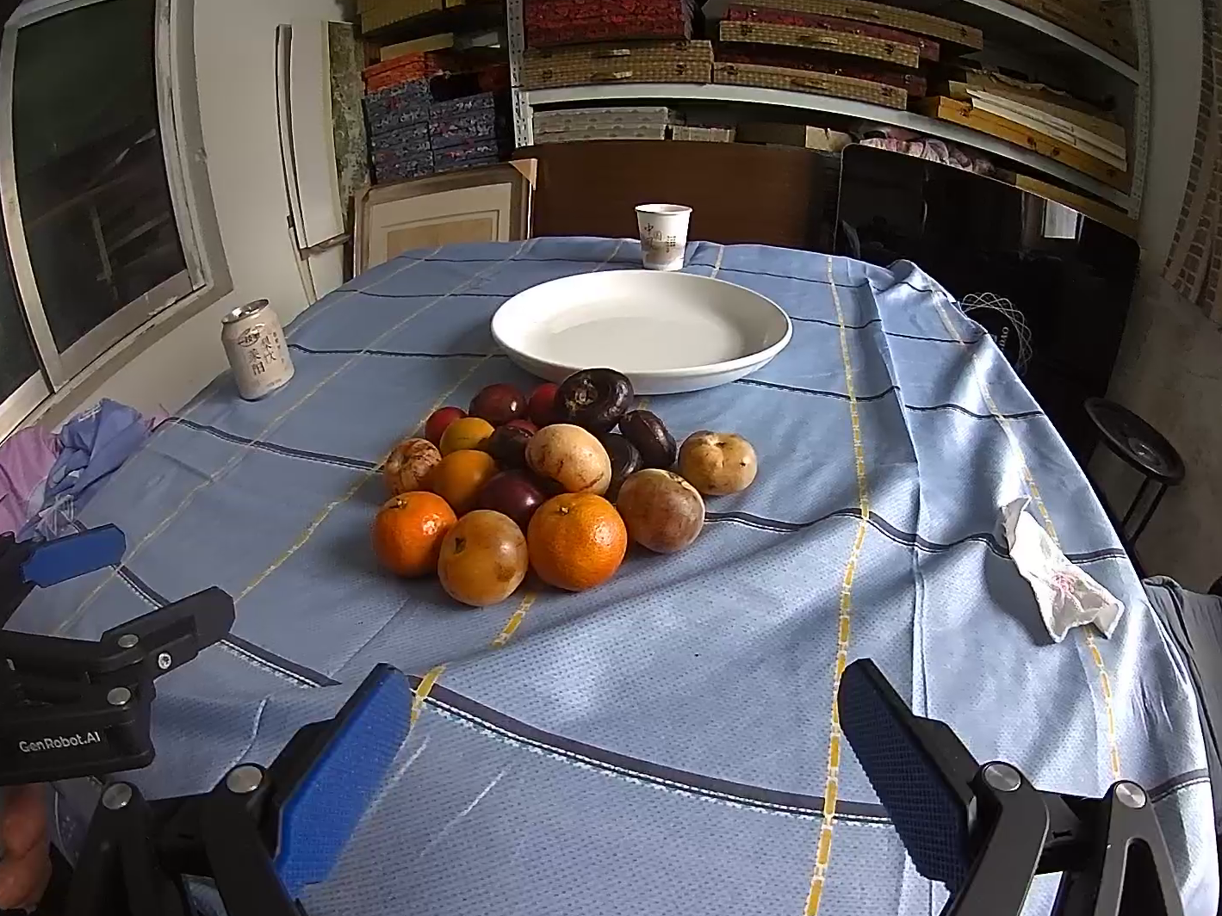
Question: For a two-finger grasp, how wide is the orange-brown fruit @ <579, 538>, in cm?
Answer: ~4.5 cm.

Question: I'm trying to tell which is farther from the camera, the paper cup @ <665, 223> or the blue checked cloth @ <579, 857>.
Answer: The paper cup.

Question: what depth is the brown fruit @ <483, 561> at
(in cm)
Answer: ~22.6 cm.

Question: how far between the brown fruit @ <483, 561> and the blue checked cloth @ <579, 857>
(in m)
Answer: ~0.129 m.

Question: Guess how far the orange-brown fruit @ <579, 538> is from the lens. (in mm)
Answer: ~232 mm.

